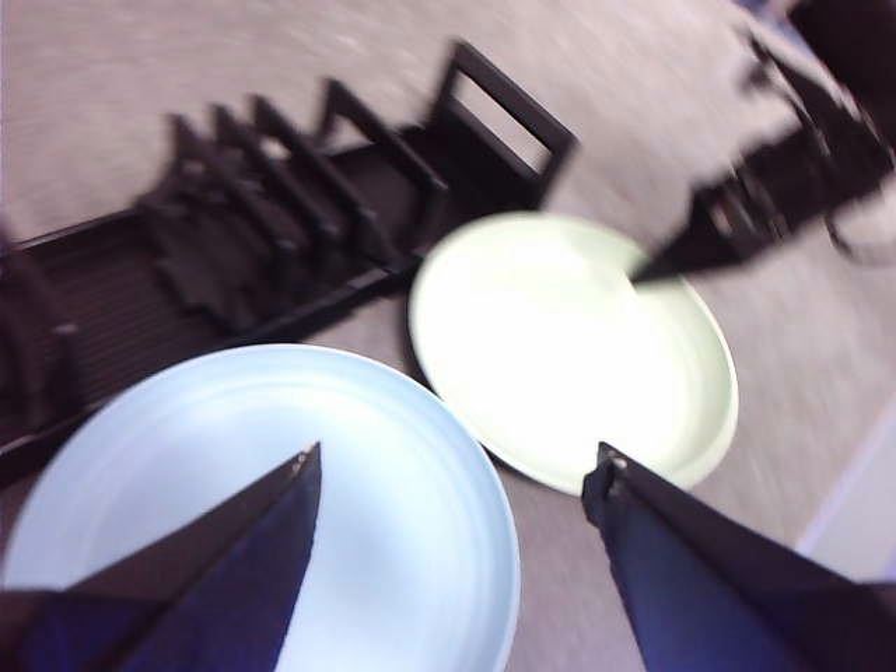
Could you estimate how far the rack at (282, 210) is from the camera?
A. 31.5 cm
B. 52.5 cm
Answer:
A
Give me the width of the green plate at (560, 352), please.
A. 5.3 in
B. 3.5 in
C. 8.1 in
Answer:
C
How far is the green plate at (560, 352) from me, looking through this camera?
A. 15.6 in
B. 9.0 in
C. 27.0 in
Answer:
A
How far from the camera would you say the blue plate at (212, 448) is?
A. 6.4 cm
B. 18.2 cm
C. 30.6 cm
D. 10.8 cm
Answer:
C
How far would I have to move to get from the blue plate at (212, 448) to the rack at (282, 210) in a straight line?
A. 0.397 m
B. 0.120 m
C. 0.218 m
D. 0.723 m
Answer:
B
